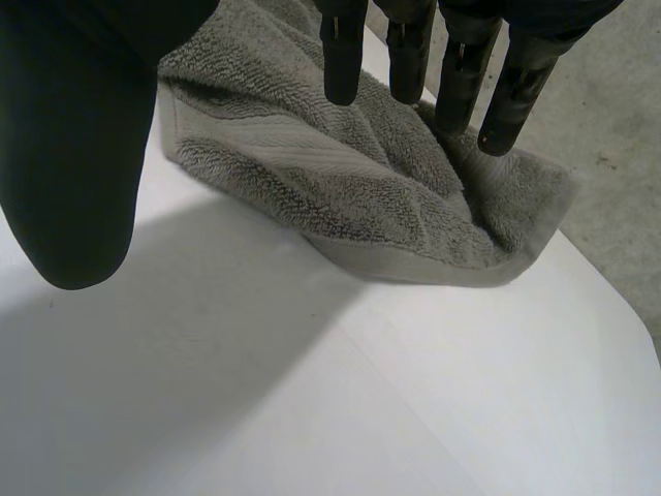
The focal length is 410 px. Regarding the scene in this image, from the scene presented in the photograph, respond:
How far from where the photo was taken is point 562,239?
0.609 metres

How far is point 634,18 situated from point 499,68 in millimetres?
163

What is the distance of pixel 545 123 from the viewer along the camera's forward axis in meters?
0.598

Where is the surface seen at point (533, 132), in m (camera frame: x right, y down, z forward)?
(0.312, -0.169, 0.611)

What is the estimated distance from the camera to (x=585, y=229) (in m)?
0.619

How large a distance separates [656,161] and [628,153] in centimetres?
3.4

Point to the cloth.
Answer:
(362, 186)

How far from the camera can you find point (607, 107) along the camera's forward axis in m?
0.556

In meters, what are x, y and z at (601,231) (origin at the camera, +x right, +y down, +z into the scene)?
(0.415, -0.019, 0.609)

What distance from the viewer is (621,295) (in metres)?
0.624

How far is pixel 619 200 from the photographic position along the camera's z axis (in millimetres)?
585

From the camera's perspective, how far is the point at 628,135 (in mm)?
555

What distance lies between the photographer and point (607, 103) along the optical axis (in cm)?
55.5

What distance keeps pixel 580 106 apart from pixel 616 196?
0.140m
